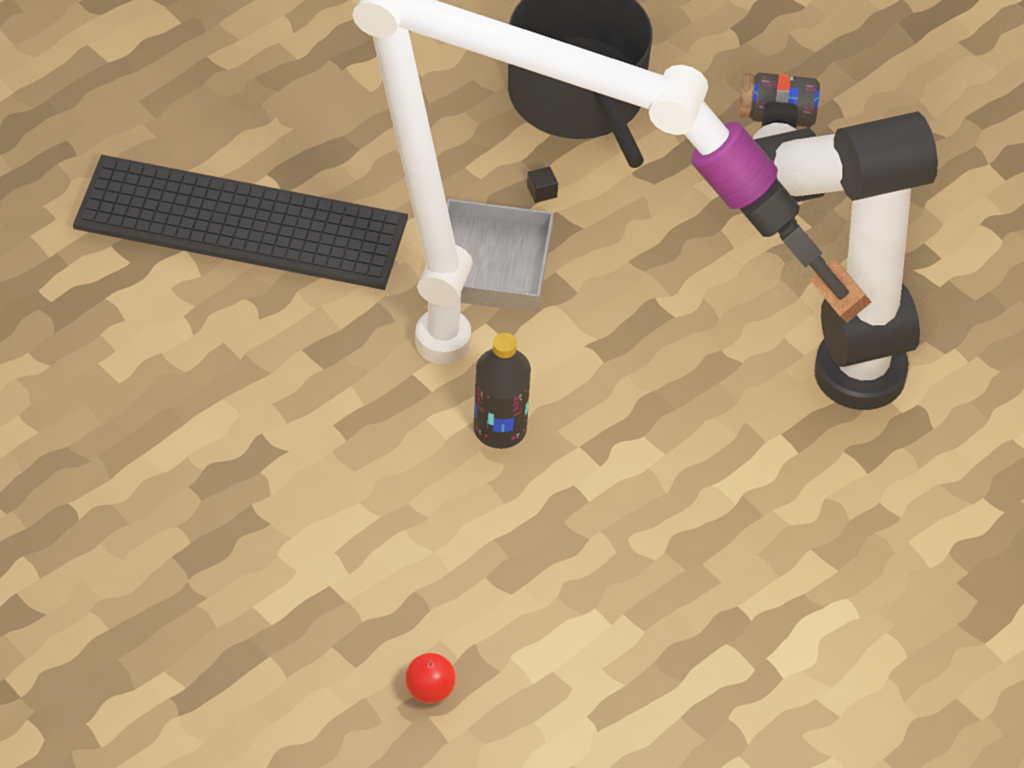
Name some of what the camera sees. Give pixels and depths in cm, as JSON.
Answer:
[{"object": "jar", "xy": [767, 92], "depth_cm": 420.9}, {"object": "tray", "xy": [502, 253], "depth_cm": 427.4}]

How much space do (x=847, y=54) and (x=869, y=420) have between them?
65.5 centimetres

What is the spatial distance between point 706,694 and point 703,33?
1.11m

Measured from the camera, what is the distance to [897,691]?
12.717ft

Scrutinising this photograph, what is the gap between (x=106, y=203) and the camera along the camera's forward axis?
14.056 feet

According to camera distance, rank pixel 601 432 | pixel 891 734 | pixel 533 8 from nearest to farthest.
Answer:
pixel 891 734 < pixel 601 432 < pixel 533 8

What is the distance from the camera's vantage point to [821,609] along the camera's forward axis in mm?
3945

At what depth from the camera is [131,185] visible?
430.5cm

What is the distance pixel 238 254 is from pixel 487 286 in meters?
0.34

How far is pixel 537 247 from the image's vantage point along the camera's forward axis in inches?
168.60

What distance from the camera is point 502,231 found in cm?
429.7

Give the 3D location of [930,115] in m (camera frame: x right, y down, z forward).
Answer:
(0.590, -0.379, 4.460)

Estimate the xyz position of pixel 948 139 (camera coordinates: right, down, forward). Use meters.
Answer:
(0.612, -0.343, 4.433)

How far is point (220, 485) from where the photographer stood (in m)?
4.03

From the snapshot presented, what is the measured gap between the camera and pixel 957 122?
14.611 feet

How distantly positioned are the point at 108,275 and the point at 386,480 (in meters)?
0.50

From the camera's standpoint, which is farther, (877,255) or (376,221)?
(376,221)

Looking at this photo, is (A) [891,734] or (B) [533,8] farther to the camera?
(B) [533,8]
